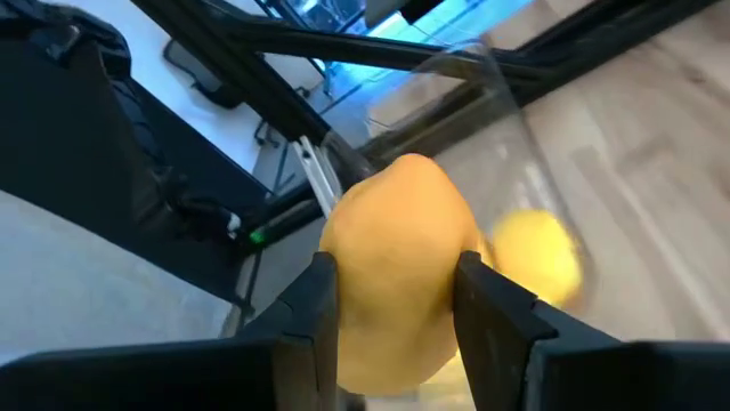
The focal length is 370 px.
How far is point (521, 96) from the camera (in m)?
0.369
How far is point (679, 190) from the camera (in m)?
0.240
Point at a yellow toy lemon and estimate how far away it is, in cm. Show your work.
Pixel: (536, 252)
Edge pixels: (496, 223), (581, 279)
Size in pixels = √((581 - 496)² + (279 - 223)²) = 102 px
Actual size ≈ 6.3 cm
Distance from the camera = focal length × actual size / size in pixels = 370 × 6.3 / 102 = 22.9 cm
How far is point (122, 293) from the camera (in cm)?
175.0
